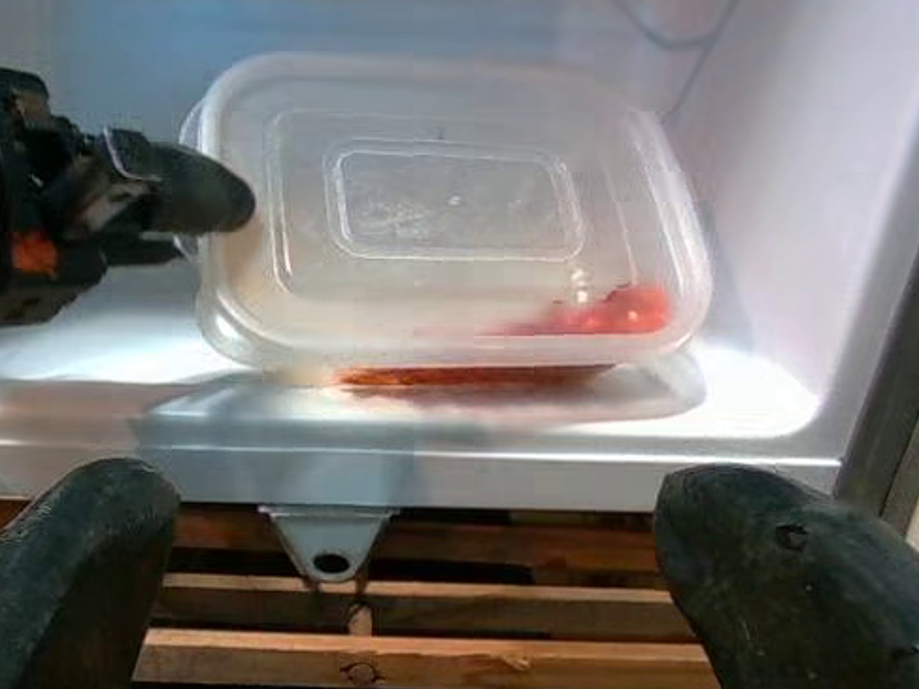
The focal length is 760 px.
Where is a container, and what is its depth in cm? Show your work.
Location: (463, 216)
Endpoints: (257, 212), (693, 212)
Apparent size = 693 − 257 = 436 px
Physical size ≈ 17.4 cm
Distance from the camera = focal length × physical size ÷ apparent size = 760 × 17.4 ÷ 436 = 30.3 cm
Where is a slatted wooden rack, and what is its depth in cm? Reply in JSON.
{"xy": [485, 603], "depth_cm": 25.6}
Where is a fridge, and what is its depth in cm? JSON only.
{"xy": [802, 104], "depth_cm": 25.6}
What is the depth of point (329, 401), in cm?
27.1
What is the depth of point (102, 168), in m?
0.19
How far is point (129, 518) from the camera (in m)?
0.08
